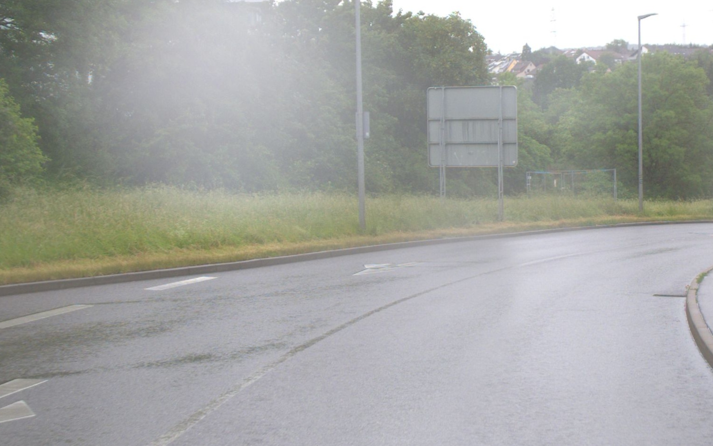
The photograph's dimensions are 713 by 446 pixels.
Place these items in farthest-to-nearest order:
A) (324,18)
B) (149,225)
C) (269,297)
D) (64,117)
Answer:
1. (324,18)
2. (64,117)
3. (149,225)
4. (269,297)

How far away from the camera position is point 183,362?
13.9 meters

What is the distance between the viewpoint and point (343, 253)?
107 ft

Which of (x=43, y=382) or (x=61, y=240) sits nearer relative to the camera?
(x=43, y=382)

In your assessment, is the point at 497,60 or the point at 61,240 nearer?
the point at 61,240

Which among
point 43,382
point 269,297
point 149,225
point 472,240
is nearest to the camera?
point 43,382

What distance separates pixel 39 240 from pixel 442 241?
53.4 ft

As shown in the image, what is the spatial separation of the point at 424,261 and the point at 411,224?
10.1m

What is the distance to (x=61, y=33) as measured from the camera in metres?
49.4

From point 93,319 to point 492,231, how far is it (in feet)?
89.6

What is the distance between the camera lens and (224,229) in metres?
30.7

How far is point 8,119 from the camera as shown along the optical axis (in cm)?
3675

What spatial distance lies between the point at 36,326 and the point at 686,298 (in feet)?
36.1

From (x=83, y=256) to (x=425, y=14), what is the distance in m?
55.2

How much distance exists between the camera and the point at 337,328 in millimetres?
17240

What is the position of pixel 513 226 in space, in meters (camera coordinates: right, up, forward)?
(4.54, -0.10, 46.83)

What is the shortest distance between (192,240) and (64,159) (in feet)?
87.8

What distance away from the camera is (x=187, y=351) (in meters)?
15.0

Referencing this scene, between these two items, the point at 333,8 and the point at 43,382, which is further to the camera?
the point at 333,8

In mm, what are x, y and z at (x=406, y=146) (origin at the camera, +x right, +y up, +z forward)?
(2317, 3522, 75090)

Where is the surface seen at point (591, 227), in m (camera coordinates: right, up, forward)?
(7.91, -0.13, 54.31)

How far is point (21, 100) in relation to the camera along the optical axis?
4429cm

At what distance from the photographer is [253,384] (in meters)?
12.4
